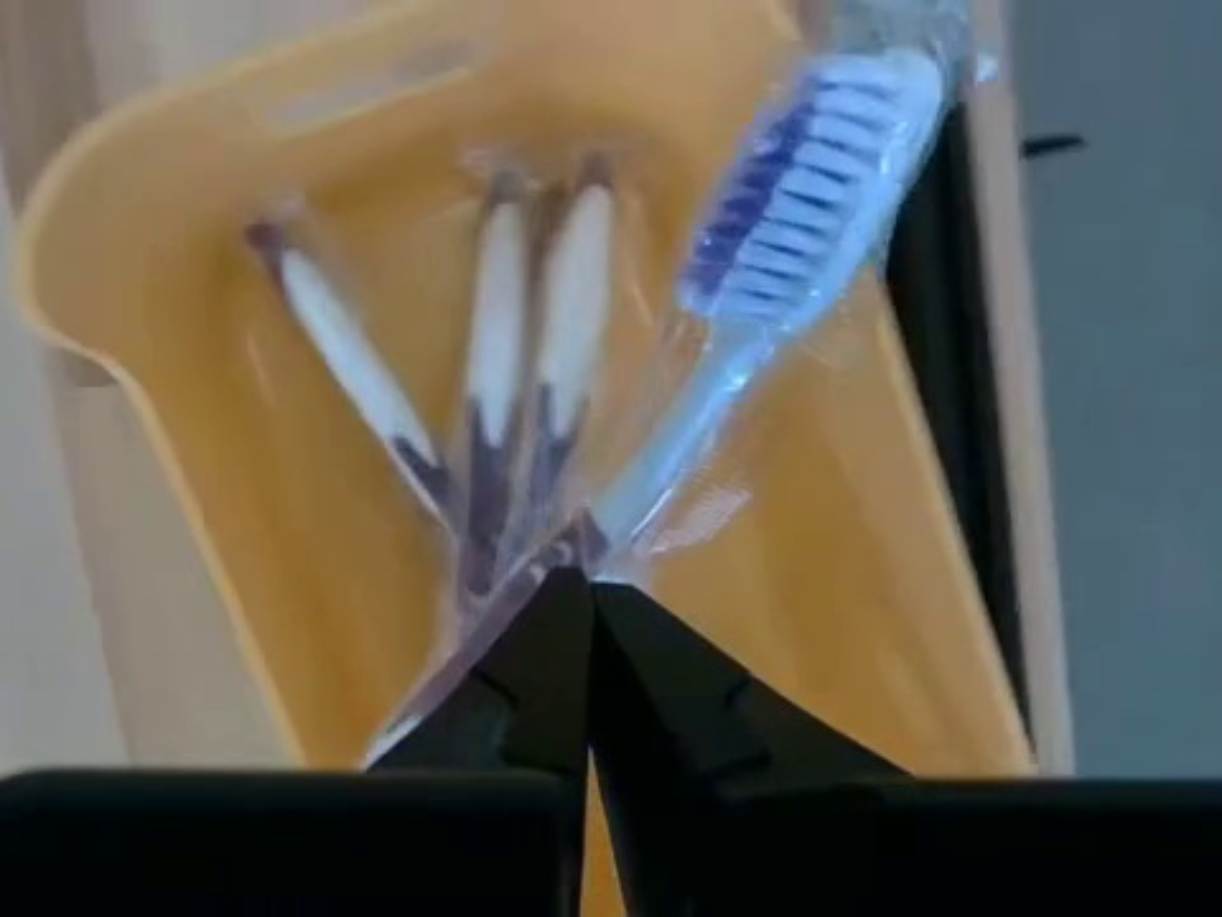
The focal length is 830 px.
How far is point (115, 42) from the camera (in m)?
0.21
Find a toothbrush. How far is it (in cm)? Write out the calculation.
Location: (365, 378)
Opposite edges: (258, 223), (448, 500)
Span in pixels = sqrt((448 - 258)**2 + (500 - 223)**2) = 336 px
Physical span ~ 7.8 cm
Depth = focal length * physical span / span in pixels = 830 * 7.8 / 336 = 19.3 cm
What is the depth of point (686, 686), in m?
0.07
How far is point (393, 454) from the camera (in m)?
0.20
